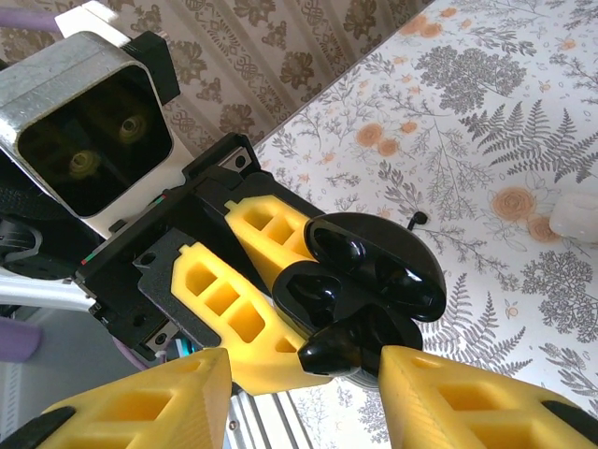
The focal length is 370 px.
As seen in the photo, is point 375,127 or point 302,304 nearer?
point 302,304

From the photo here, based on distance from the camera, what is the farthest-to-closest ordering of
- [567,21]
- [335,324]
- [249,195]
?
[567,21]
[249,195]
[335,324]

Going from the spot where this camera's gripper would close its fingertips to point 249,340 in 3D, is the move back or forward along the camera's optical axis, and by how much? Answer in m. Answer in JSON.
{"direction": "forward", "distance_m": 0.023}

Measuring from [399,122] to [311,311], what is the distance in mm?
456

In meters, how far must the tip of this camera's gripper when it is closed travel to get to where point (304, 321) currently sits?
0.015

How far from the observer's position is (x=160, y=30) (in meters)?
0.522

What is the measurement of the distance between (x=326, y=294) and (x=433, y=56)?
1.752ft

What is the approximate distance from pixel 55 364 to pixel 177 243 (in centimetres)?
64.8

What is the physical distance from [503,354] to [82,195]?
358 mm

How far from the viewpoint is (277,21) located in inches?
22.94

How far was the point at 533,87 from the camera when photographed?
0.437 m

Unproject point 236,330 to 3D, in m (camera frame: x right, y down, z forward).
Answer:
(-0.021, 0.034, 0.116)

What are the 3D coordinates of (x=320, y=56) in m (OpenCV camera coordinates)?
(0.035, -0.302, 0.654)

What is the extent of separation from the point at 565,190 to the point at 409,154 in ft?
0.582

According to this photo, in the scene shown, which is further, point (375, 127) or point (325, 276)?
point (375, 127)

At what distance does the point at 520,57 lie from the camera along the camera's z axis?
0.464 meters

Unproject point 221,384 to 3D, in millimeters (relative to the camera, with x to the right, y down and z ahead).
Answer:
(-18, 37, 84)

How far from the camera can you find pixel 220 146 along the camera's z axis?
0.561 ft

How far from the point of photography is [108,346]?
1.863 feet

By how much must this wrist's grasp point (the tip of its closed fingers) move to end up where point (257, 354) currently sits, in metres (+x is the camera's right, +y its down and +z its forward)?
(-0.015, 0.004, 0.018)

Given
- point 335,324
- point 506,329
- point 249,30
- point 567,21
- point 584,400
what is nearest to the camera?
point 335,324

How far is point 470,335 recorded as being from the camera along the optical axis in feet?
1.151

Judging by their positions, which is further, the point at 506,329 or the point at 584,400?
the point at 506,329

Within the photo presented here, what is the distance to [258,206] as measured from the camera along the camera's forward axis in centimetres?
14.1

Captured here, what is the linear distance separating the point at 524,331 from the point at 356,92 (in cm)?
41.3

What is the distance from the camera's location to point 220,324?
0.381 ft

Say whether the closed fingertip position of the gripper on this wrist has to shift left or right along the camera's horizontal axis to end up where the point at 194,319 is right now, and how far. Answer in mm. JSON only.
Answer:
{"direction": "left", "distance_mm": 36}
